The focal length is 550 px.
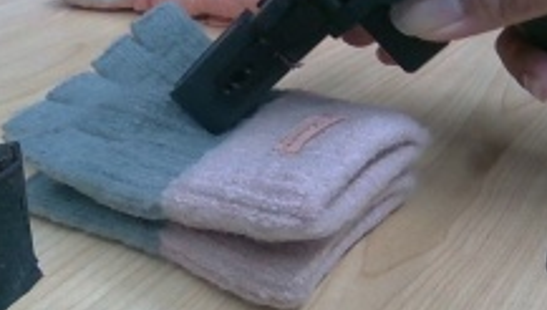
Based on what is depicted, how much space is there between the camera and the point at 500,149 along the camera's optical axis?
0.770 feet

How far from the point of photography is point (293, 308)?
16.4 centimetres

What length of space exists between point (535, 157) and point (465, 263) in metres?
0.075

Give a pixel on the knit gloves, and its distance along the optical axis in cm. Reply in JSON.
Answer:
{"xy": [233, 160], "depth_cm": 17.3}

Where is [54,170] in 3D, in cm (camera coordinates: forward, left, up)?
(18.3, 7.5, -0.5)

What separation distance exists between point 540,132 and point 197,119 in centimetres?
15.3

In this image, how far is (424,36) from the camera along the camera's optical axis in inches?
6.73

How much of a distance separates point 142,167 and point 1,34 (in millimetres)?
222

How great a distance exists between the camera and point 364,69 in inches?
11.65

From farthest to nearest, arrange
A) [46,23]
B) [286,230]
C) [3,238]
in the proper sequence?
[46,23], [286,230], [3,238]

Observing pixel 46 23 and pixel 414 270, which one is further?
pixel 46 23

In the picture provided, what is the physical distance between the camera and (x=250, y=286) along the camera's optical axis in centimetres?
16.3

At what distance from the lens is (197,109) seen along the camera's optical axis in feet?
0.629

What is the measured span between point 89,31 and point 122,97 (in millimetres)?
147

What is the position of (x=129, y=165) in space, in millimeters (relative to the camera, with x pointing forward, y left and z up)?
(180, 48, -3)

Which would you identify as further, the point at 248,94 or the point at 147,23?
the point at 147,23

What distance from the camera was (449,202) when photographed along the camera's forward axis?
20.7cm

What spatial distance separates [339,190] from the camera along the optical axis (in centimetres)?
16.4
